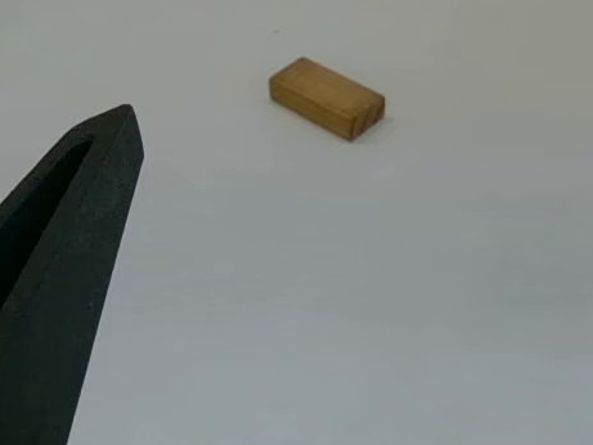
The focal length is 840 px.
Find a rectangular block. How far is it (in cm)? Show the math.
Pixel: (313, 89)
Opposite edges: (277, 73), (375, 122)
Size in the image = √((375 - 277)² + (122 - 73)²) = 110 px
Actual size ≈ 6.0 cm
Distance = focal length · actual size / size in the image = 840 · 6.0 / 110 = 45.8 cm
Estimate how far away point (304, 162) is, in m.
0.426
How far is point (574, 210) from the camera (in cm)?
40.5
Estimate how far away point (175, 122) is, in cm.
44.7
